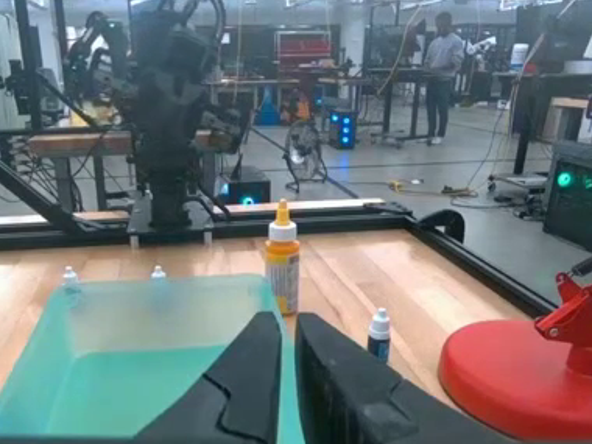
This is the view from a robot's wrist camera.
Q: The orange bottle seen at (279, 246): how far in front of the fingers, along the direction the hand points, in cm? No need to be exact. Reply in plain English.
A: The orange bottle seen at (279, 246) is 38 centimeters ahead.
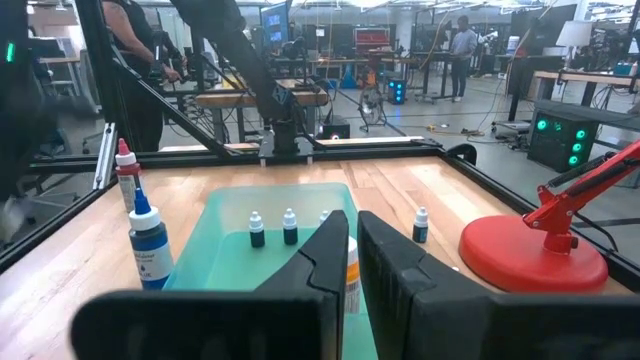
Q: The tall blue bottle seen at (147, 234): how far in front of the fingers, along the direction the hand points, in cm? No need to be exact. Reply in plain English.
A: The tall blue bottle seen at (147, 234) is 15 centimeters ahead.
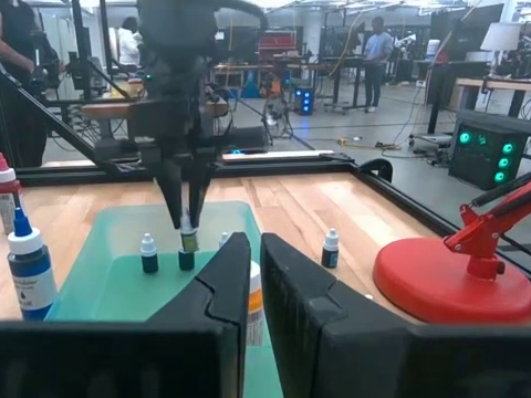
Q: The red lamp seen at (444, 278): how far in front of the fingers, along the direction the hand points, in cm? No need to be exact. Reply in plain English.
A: The red lamp seen at (444, 278) is 22 centimeters ahead.
